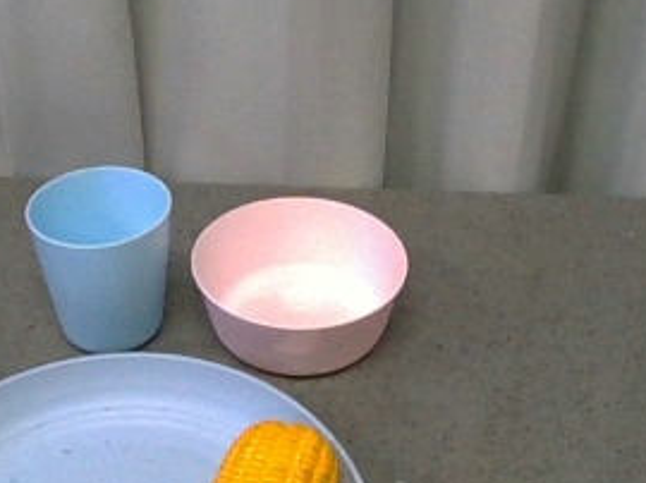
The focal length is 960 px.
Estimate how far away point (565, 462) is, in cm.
46.1
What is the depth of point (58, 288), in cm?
50.7
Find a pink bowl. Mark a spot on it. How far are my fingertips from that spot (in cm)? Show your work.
Where the fingertips would meet: at (334, 378), depth ≈ 10.0 cm
Pink bowl: at (297, 273), depth ≈ 58.5 cm
Forward = object depth − fingertip depth = 58.5 − 10.0 = 48.5 cm
Right of the fingertips ≈ 1.5 cm
Down from the fingertips ≈ 4.5 cm
Distance = √(forward² + right² + down²) = √(48.5² + 1.5² + 4.5²) = 48.7 cm
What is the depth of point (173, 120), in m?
0.68
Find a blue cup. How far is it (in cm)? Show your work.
Position in the image: (96, 218)
Edge pixels: (46, 277), (167, 239)
Apparent size = √((167 − 46)² + (277 − 239)²) = 127 px
Actual size ≈ 6.7 cm
Depth = focal length × actual size ÷ apparent size = 960 × 6.7 ÷ 127 = 50.6 cm
